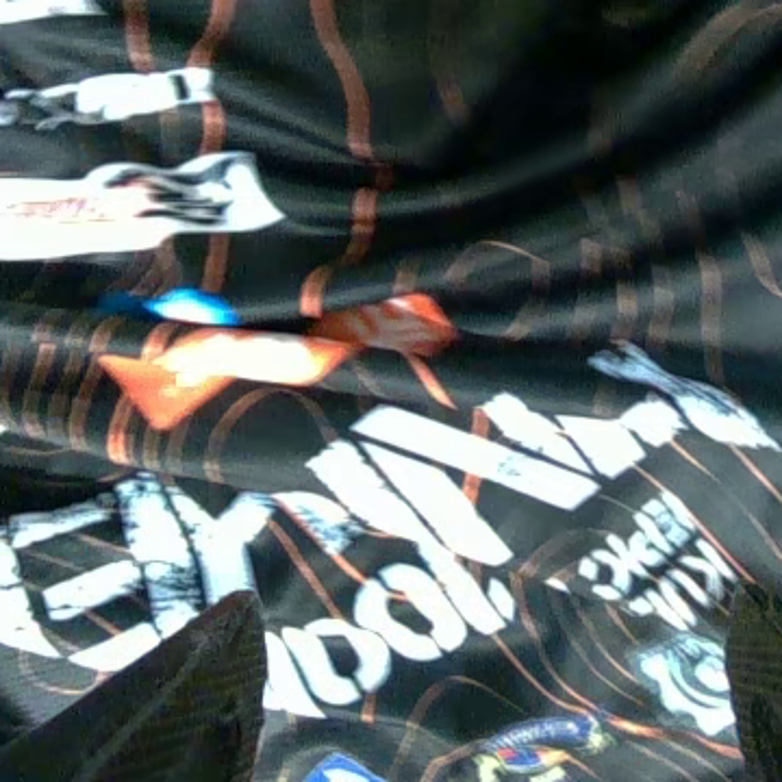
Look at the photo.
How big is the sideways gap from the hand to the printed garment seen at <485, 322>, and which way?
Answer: The off-center distance of the printed garment seen at <485, 322> from the gripper centerline is 0.2 centimetres to the left.
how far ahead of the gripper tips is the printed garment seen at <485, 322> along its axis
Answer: Ignoring sideways offset, the printed garment seen at <485, 322> is ahead of the fingertips along the gripper's pointing direction by 9.9 centimetres.
